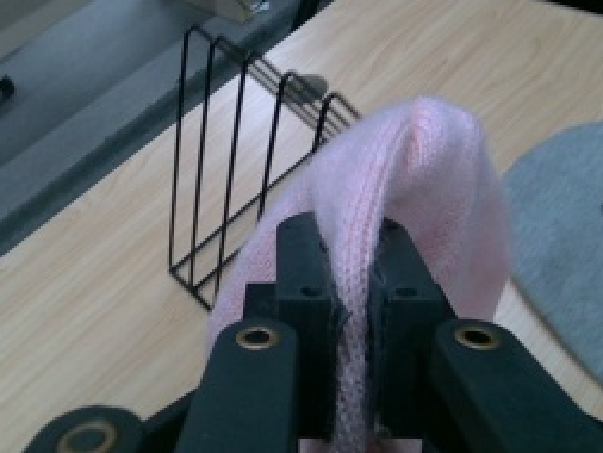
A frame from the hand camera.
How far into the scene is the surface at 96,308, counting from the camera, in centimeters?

42.1

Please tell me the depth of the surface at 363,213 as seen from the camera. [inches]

3.7

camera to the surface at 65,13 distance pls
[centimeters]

131.4

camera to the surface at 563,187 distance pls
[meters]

0.415

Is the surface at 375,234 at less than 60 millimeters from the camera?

Nope

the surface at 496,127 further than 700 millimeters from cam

Nope

